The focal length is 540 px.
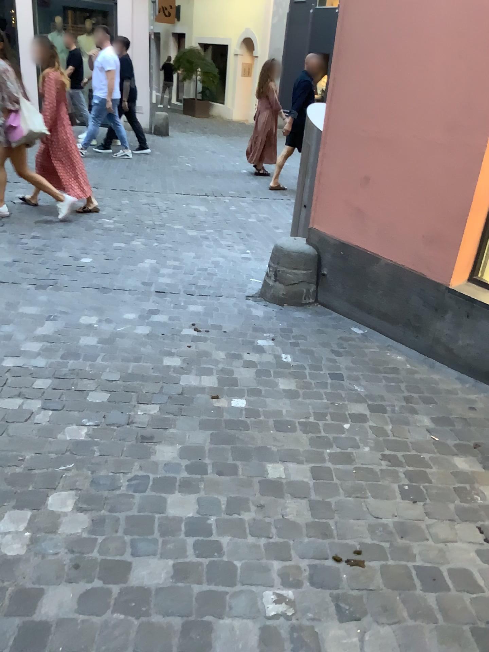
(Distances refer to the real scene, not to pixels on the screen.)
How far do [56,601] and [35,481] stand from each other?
51 centimetres

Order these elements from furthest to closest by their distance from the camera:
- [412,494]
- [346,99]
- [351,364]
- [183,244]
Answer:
[183,244] > [346,99] > [351,364] > [412,494]

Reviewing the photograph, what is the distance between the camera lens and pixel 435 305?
9.68 feet

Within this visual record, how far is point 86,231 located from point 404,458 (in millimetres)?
3662

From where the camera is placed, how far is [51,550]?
5.16ft

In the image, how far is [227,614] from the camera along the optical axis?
1427 mm

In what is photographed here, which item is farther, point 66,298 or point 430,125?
point 66,298

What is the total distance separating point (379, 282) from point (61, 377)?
191cm

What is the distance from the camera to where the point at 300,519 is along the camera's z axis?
1.78 meters

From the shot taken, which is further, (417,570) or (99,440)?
(99,440)

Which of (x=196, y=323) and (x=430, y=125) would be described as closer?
(x=430, y=125)

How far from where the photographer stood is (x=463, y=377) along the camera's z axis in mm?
2838

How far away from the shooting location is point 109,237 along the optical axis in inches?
189

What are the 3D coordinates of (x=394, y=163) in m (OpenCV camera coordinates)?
(0.85, -0.87, 3.03)

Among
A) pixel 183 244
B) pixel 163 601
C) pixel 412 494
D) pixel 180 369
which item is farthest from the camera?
pixel 183 244

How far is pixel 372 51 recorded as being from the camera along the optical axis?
3027 millimetres

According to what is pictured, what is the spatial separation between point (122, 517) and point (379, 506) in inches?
34.2

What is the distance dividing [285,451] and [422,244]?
1490 millimetres

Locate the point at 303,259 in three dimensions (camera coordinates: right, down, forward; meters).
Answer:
(0.41, -0.40, 3.69)

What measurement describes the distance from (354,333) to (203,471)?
165 cm

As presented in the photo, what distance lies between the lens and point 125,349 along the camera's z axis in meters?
2.88

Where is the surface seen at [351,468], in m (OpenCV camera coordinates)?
(0.41, 0.57, 2.06)

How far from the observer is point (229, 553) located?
1622 mm
